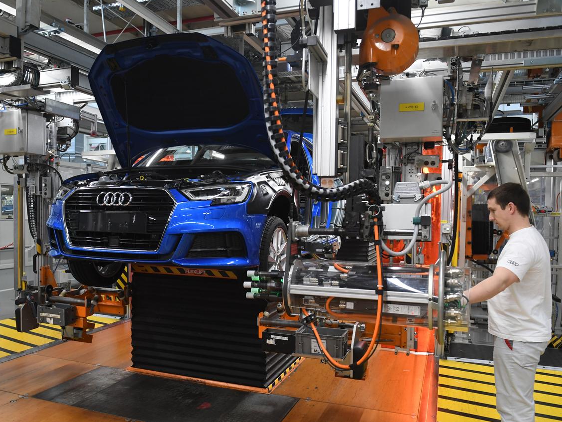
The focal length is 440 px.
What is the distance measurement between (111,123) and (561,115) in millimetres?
7390

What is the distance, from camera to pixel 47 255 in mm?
4791

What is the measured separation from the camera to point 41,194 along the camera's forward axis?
4.92m

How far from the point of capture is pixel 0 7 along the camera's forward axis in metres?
4.27

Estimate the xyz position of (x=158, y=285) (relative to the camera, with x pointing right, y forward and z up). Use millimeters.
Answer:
(-1134, 4114, -686)

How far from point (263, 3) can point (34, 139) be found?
375cm

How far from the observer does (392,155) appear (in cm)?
356

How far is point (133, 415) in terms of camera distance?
345cm

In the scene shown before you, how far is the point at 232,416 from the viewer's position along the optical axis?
3.46 metres

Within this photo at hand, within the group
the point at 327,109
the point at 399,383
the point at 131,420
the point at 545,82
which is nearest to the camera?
the point at 327,109

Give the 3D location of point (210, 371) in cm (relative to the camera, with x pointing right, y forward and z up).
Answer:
(-64, 400, -144)

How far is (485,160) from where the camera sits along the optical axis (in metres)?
6.01

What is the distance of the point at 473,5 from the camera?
11.2 feet

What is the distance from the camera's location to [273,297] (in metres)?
2.64

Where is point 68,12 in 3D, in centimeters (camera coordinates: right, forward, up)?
(-311, 650, 291)

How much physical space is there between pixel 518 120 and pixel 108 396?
6727 mm

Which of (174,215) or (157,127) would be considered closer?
(174,215)

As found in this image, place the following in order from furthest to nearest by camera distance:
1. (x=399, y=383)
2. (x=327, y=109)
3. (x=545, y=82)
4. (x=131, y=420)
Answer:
(x=545, y=82) → (x=399, y=383) → (x=131, y=420) → (x=327, y=109)

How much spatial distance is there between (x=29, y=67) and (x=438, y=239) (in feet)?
23.3

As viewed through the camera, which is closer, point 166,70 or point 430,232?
point 430,232

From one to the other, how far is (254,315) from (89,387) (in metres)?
1.66

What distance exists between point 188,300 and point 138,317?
0.61 meters

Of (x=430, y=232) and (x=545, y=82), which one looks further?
(x=545, y=82)
